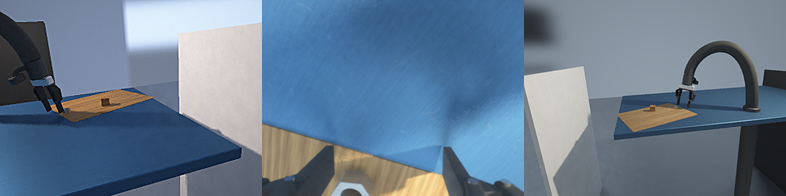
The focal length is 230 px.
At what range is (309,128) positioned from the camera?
0.169 meters

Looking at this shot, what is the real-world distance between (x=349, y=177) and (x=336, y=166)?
0.049 feet

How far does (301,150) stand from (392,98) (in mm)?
80

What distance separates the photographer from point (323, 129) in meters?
0.168

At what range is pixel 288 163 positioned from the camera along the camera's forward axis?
18.2cm

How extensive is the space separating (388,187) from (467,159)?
6.4 cm

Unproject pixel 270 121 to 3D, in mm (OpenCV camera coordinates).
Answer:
(-87, 17, 171)

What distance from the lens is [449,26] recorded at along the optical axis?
0.433ft

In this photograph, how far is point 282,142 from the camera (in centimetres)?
17.5

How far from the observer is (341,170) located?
0.179 meters

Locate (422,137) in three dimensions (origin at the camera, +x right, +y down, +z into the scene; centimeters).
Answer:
(2.0, 2.8, 16.1)

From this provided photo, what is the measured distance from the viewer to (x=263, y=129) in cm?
17.2

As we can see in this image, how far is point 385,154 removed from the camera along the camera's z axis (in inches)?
6.69

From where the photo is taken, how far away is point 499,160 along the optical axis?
0.161m

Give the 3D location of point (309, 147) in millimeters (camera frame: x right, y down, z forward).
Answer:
(-62, 37, 174)

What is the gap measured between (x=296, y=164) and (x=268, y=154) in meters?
0.022

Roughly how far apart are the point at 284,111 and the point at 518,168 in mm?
171
